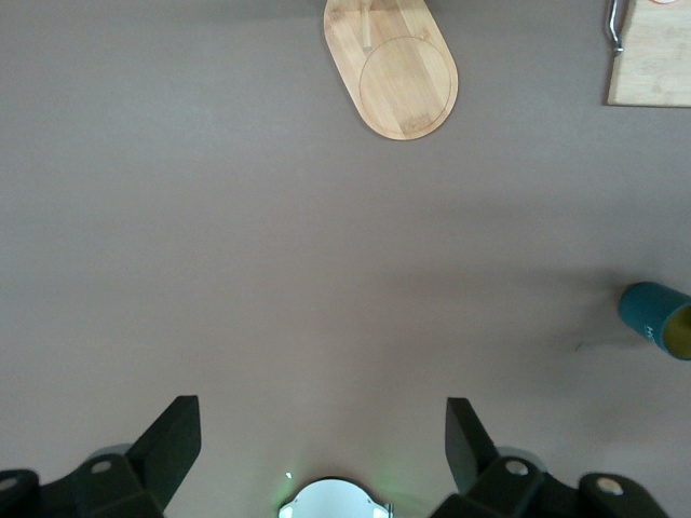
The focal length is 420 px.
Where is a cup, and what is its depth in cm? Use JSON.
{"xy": [655, 310], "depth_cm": 55.2}
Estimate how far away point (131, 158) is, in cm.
59.1
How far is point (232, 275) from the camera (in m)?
0.631
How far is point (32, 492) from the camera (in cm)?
9.8
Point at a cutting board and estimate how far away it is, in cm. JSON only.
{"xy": [387, 45], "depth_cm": 53.8}
